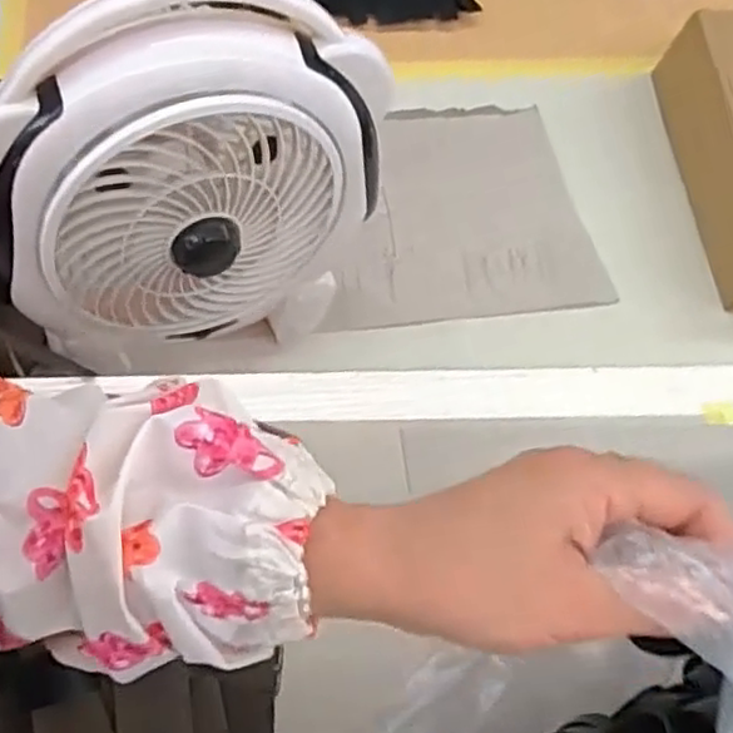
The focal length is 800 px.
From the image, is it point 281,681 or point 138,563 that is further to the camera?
point 281,681

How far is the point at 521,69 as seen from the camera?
0.80 meters

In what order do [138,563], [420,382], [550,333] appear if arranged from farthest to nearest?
[550,333]
[420,382]
[138,563]

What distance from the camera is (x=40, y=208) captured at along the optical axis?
41.1 cm

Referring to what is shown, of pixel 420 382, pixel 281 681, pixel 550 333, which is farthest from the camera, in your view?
pixel 550 333

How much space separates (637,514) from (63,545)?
0.18 meters

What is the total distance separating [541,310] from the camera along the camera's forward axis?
2.192 ft

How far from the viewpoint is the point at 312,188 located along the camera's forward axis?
0.48 meters

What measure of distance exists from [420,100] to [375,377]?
335 millimetres

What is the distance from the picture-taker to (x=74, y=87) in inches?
14.62

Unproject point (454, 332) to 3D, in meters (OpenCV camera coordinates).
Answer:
(0.062, -0.029, 0.640)

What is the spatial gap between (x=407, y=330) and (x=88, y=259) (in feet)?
0.88

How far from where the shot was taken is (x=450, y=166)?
712mm

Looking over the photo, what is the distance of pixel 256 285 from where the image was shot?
0.52 m

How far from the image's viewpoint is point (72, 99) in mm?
374

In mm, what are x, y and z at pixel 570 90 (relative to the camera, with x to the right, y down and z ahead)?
(185, -263, 785)

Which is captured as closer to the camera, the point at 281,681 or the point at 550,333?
the point at 281,681

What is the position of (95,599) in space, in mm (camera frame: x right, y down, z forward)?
(-86, 73, 249)

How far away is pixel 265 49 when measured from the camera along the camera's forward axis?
409mm

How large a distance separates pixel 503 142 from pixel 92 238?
42.4cm

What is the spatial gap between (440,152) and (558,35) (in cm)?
21.6

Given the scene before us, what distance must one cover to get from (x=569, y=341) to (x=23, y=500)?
0.49 meters

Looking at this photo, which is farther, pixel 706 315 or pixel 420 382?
pixel 706 315
